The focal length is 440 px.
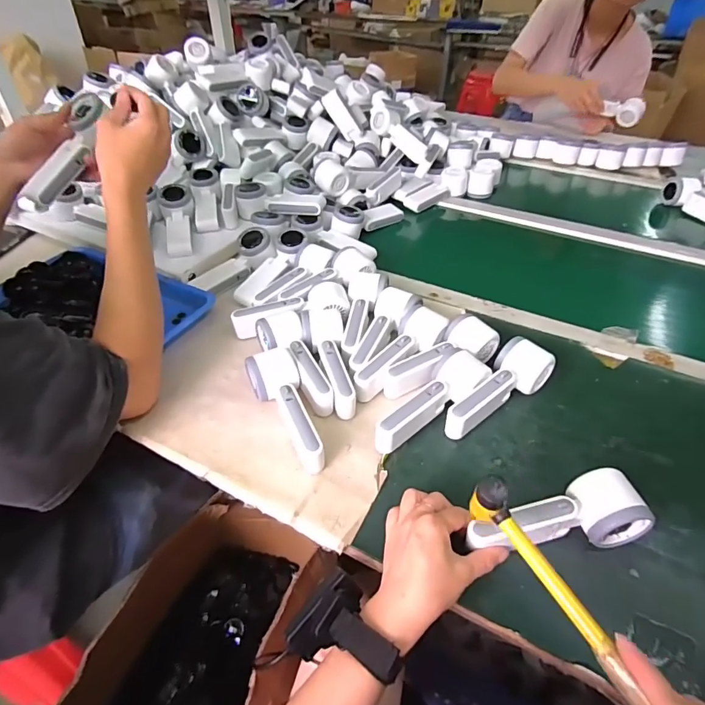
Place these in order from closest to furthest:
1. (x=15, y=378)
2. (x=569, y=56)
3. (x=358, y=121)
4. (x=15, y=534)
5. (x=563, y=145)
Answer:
(x=15, y=378), (x=15, y=534), (x=358, y=121), (x=563, y=145), (x=569, y=56)

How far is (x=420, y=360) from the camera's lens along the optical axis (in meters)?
0.55

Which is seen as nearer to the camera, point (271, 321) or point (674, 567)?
point (674, 567)

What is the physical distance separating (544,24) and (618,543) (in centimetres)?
163.0

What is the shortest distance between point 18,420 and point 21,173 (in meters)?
0.44

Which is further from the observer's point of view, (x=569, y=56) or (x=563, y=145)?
(x=569, y=56)

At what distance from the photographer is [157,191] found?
801mm

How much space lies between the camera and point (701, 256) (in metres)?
0.83

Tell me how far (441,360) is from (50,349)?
0.41 metres

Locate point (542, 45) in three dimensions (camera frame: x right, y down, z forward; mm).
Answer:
(624, -1007, 1455)

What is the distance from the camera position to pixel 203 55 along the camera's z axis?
103.4 centimetres

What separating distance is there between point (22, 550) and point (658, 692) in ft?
2.10

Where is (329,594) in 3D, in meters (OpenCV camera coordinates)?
(-0.020, 0.202, 0.371)

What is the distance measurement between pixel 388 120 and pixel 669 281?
53.95 inches

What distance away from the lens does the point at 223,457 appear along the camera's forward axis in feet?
1.63

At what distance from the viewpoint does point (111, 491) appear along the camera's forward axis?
0.64 m

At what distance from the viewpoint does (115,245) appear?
20.50 inches

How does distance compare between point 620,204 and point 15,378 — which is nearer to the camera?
point 15,378

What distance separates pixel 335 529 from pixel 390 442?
0.11 m

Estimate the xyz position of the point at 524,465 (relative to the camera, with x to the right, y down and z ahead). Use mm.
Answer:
(193, 127, 499)

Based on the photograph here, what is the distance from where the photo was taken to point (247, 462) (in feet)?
1.61

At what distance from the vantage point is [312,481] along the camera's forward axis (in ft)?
1.55

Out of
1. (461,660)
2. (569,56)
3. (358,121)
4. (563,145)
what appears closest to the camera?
(461,660)
